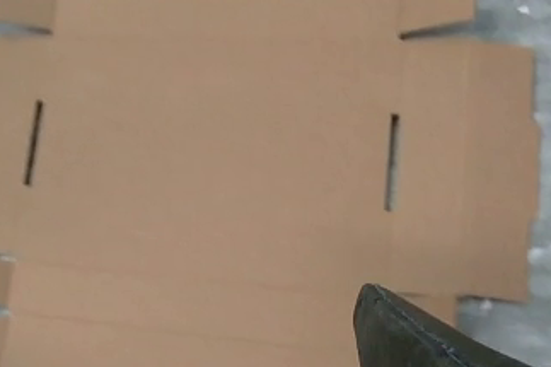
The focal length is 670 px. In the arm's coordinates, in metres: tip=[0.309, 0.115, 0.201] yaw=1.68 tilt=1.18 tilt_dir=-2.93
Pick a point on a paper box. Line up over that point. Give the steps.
Paper box: at (190, 169)
Going straight down, the gripper lands at: (274, 364)
Error right in the picture ≈ -0.042 m
Error up in the picture ≈ 0.103 m
Picture right, in the arm's axes = (cos(yaw), sin(yaw)) = (cos(1.68), sin(1.68)) = (-0.109, 0.994)
Picture up, in the arm's axes = (-sin(yaw), cos(yaw)) = (-0.994, -0.109)
Move = error right · picture right + error up · picture up = -0.042 · (-0.109, 0.994) + 0.103 · (-0.994, -0.109) = (-0.098, -0.053) m
Goal = tip + move = (0.309, 0.115) + (-0.098, -0.053) = (0.211, 0.062) m
Distance to move = √((-0.098)² + (-0.053)²) = 0.111 m
Lined up already (within 0.02 m)? 0.111 ≥ 0.02, so no
